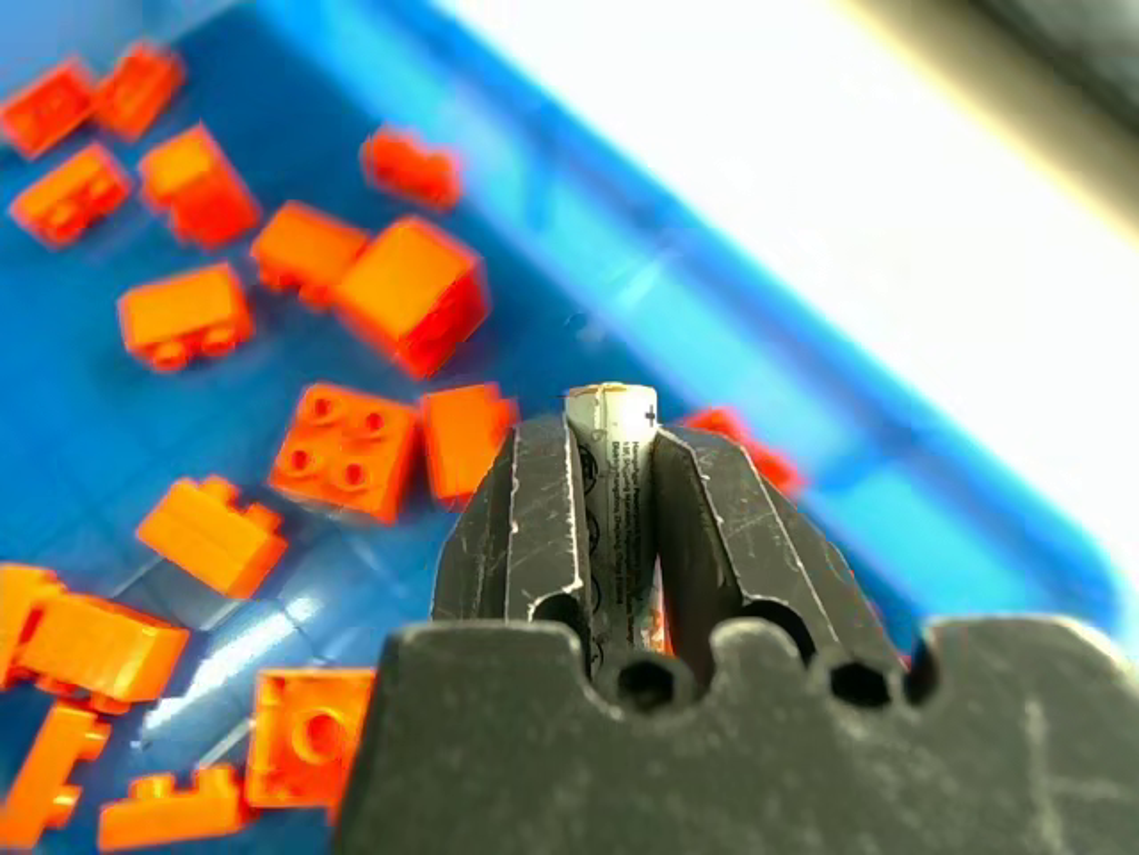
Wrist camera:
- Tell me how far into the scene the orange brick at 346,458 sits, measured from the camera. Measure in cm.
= 17.8
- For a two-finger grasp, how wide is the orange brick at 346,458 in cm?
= 3.3
